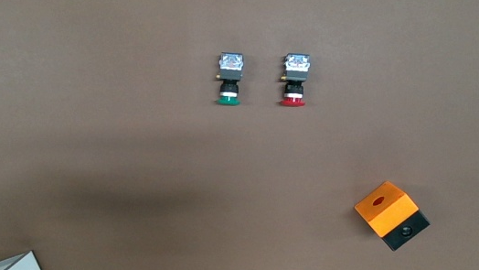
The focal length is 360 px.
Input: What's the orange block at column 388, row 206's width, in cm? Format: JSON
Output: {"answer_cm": 7.2}
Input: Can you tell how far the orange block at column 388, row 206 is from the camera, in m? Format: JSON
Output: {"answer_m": 0.538}
